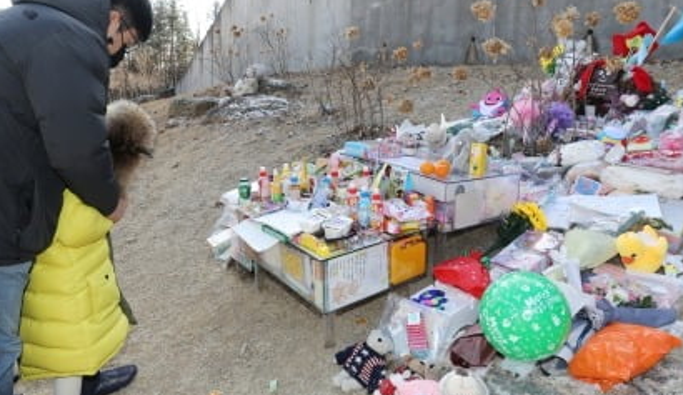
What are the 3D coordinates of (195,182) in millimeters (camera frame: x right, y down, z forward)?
(-1270, -134, 4321)

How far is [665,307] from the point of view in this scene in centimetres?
195

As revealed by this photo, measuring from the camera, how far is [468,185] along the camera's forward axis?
2.40 m

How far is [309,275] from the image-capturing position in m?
2.06

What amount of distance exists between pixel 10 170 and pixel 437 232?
1.78 meters

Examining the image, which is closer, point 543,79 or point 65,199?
point 65,199

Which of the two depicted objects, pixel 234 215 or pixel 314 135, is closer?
pixel 234 215

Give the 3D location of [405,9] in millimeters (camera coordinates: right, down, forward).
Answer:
(933, -2768, 7288)

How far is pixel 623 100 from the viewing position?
3688mm

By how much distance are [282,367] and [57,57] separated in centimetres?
143

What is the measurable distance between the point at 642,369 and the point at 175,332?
74.7 inches

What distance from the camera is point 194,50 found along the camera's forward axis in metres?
15.7

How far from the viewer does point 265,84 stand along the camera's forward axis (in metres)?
7.15

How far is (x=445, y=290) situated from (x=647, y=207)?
1162mm

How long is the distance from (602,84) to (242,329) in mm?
3191

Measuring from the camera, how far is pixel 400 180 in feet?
8.25

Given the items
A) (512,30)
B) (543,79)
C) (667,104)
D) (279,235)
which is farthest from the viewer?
(512,30)

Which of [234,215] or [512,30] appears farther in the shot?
[512,30]

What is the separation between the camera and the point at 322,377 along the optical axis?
1.95 m

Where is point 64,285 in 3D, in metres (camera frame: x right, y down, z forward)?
(-0.77, 0.24, 1.39)

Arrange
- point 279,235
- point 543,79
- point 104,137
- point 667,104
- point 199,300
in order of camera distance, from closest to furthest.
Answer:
point 104,137
point 279,235
point 199,300
point 667,104
point 543,79

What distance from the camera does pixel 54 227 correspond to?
1287 mm

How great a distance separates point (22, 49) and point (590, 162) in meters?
2.88
